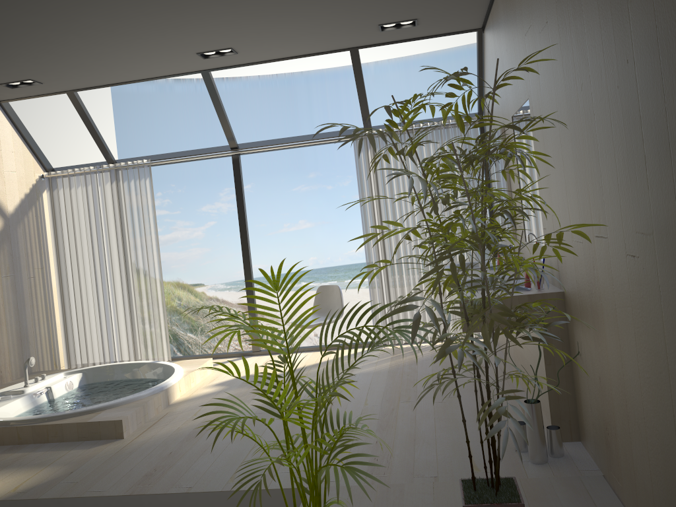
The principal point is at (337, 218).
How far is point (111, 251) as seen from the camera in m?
6.01

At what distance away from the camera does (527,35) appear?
3.20 m

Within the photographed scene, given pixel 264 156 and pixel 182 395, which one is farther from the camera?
pixel 264 156

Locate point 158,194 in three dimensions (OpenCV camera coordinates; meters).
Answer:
(-4.69, -0.63, 15.22)

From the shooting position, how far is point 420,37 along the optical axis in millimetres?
5010

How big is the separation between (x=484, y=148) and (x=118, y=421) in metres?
3.11

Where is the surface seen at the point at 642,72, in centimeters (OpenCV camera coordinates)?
(88, -42, 169)

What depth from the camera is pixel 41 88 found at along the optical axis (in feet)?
17.5

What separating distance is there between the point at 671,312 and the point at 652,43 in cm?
76

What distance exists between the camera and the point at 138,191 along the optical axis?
5996mm

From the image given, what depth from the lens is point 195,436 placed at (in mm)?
3710

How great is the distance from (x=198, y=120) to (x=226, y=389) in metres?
12.0

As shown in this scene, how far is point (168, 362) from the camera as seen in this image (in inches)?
208

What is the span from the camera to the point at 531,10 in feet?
9.97

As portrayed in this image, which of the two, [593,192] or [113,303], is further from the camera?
[113,303]

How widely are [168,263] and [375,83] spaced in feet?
24.1

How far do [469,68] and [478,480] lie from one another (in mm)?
14381

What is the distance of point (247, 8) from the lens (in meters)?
3.94

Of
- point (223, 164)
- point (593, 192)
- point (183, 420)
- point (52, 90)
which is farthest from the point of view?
point (223, 164)

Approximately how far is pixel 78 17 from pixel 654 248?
142 inches

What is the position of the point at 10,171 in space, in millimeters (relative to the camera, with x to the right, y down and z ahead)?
(-3176, -457, 5662)

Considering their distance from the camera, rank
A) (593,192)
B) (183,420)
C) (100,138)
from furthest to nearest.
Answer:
(100,138) > (183,420) > (593,192)

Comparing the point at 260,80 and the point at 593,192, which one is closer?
the point at 593,192
